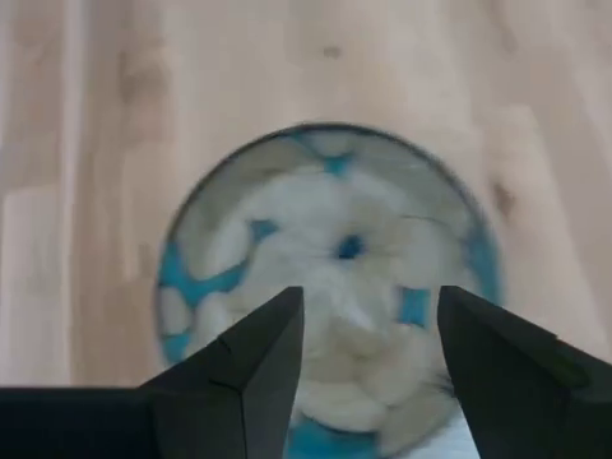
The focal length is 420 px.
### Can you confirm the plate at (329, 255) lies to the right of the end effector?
no

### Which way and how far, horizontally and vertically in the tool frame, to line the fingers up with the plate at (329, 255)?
Left 0.5 in and down 2.1 in.

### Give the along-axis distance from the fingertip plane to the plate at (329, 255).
About 6.0 in.

